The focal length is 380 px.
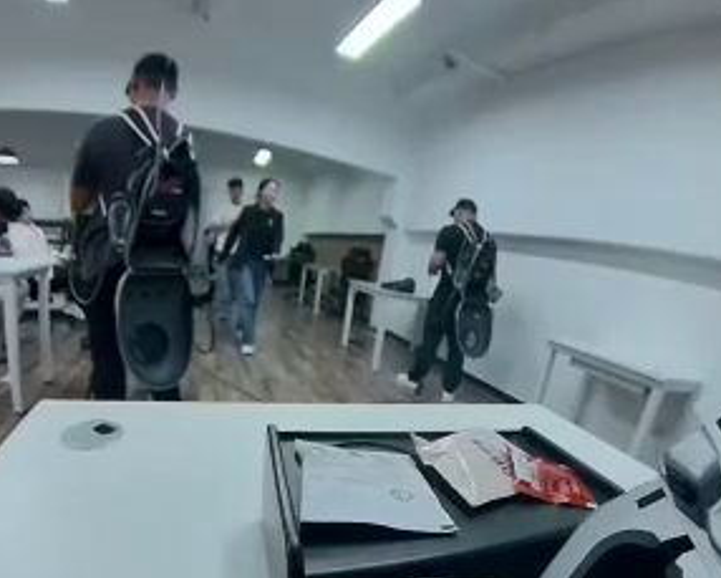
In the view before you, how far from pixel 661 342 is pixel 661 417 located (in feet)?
1.53

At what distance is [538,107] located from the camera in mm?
3072

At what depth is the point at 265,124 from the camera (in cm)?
430.7

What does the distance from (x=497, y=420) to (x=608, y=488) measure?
0.33 m

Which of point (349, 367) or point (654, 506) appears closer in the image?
point (654, 506)

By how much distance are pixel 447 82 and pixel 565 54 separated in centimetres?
144.8

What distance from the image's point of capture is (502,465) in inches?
9.09

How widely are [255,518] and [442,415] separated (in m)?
0.34

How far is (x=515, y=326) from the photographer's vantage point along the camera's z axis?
299.9 centimetres

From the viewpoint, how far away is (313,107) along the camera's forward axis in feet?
14.48

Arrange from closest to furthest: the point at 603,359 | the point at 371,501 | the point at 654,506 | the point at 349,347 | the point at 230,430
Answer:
the point at 654,506, the point at 371,501, the point at 230,430, the point at 603,359, the point at 349,347

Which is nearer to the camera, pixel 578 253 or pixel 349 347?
pixel 578 253

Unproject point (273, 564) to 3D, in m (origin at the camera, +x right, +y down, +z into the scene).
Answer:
(-0.056, 0.149, 0.179)

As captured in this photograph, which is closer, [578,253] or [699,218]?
[699,218]

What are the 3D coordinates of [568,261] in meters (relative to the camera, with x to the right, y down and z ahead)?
(1.513, -0.267, 2.616)

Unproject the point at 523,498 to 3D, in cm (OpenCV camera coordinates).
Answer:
(10.6, 13.6, 20.9)

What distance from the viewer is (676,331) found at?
1762 mm

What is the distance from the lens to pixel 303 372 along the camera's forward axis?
3082 millimetres

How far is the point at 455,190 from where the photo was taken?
4.01 metres

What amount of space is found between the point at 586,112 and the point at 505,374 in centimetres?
221.2

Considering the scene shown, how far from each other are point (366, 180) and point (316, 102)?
138.6 cm

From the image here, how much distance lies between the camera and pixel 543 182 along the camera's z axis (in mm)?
2928

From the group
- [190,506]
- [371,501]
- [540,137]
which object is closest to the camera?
[371,501]
